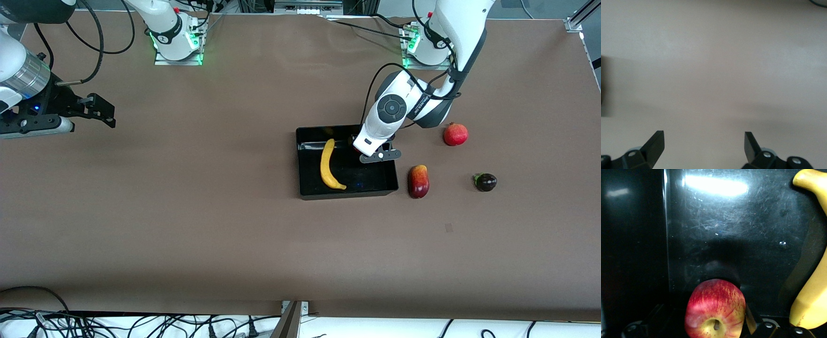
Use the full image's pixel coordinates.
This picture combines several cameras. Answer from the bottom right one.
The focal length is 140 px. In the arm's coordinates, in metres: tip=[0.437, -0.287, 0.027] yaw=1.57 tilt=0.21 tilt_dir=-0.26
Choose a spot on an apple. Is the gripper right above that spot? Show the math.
Apple: pixel (715, 309)
Where the gripper would land: (706, 306)
Gap right in the picture ≈ 0.013 m
Gap up in the picture ≈ 0.017 m (measured in the arm's xy plane; from this camera angle, the point appears below the landing spot)
Picture right, in the arm's axes = (cos(yaw), sin(yaw)) = (cos(1.57), sin(1.57)) = (0.001, 1.000)
Picture up, in the arm's axes = (-sin(yaw), cos(yaw)) = (-1.000, 0.001)
Move = gap right × picture right + gap up × picture up = 0.013 × (0.001, 1.000) + 0.017 × (-1.000, 0.001) = (-0.017, 0.013) m
Target = tip + move = (0.437, -0.287) + (-0.017, 0.013) = (0.420, -0.274) m
Length of the move = √((-0.017)² + 0.013²) = 0.021 m
Lined up (within 0.02 m)? 0.021 ≥ 0.02, so no
